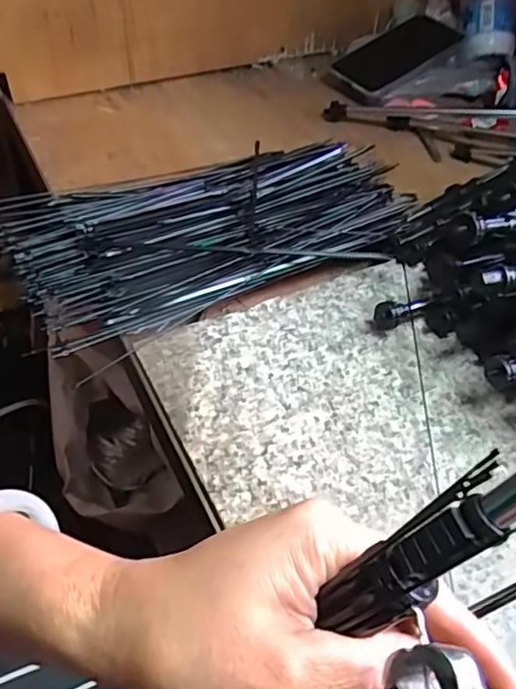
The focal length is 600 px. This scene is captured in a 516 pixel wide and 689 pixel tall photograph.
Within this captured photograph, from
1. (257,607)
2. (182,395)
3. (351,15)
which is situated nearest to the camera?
(257,607)

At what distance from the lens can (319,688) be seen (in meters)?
0.163

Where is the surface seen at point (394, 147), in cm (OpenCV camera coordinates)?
(14.1, -20.4, 63.3)

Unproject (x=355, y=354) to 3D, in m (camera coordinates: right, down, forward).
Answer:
(0.067, 0.007, 0.418)

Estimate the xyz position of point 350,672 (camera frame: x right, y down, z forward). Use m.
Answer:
(0.026, 0.092, 0.168)

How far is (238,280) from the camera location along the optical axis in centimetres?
44.6

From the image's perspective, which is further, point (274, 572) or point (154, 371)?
point (154, 371)

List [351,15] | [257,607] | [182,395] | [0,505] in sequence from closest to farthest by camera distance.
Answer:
[257,607], [0,505], [182,395], [351,15]

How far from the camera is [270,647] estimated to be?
16.4 cm

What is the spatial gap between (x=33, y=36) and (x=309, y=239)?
13.56 inches

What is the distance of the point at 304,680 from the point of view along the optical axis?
162 mm

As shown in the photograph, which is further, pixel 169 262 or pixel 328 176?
pixel 328 176

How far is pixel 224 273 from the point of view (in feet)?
1.466

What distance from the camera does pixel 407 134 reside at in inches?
25.17

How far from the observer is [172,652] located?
0.541 ft

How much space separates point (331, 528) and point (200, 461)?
0.177 metres

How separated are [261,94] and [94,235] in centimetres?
33.0

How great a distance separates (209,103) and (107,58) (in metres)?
0.113

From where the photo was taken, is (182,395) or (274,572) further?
(182,395)

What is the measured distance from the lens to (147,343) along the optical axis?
407 millimetres

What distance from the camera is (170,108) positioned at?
2.066 feet

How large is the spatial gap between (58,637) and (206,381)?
0.717 ft

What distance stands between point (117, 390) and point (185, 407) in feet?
1.291
